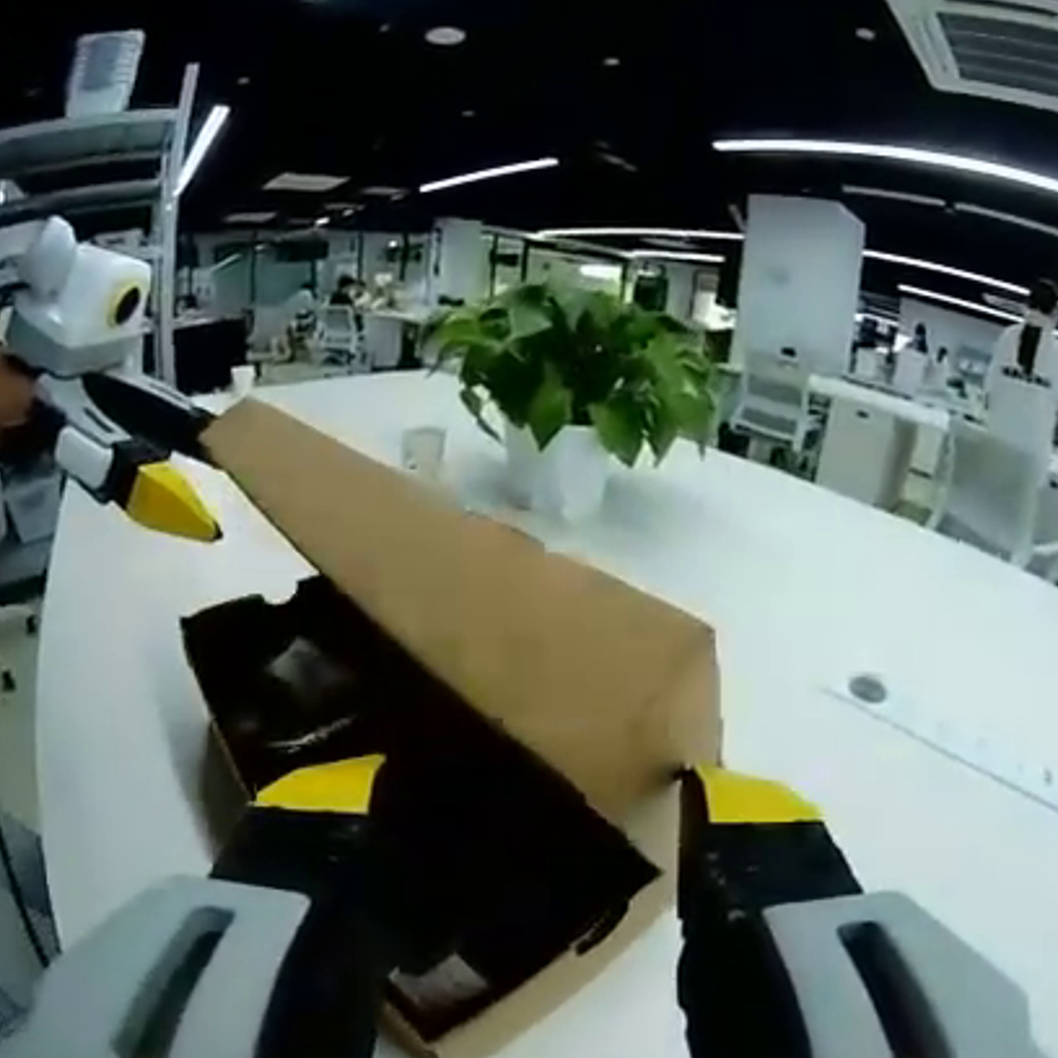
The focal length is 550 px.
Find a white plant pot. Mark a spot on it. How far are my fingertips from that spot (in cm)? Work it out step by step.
Where the fingertips would meet: at (577, 737), depth ≈ 12.8 cm
White plant pot: at (558, 481), depth ≈ 69.6 cm
Ahead = object depth − fingertip depth = 69.6 − 12.8 = 56.8 cm
Right of the fingertips ≈ 2.3 cm
Down from the fingertips ≈ -9.7 cm
Distance = √(ahead² + right² + down²) = √(56.8² + 2.3² + (-9.7)²) = 57.7 cm
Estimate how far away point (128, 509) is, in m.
0.197
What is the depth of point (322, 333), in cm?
551.4
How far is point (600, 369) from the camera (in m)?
0.617
